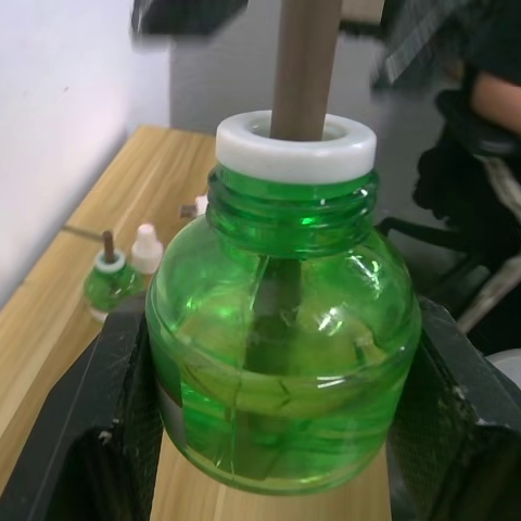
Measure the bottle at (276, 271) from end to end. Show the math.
Real size ≈ 6.4 cm
Edge pixels: (253, 113), (309, 490)
Apparent size = √((309 − 253)² + (490 − 113)²) = 381 px
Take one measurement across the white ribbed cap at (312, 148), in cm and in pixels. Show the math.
Real size ≈ 2.3 cm
Edge pixels: (216, 142), (375, 153)
Apparent size = √((375 − 216)² + (153 − 142)²) = 159 px
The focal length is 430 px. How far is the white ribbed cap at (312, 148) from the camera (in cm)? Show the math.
Distance = focal length × real size ÷ apparent size = 430 × 2.3 ÷ 159 = 6.2 cm
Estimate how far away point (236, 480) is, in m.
0.072
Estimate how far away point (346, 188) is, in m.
0.060
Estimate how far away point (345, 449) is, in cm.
6.9
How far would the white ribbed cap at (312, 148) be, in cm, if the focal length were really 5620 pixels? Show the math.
Distance = focal length × real size ÷ apparent size = 5620 × 2.3 ÷ 159 = 81.3 cm
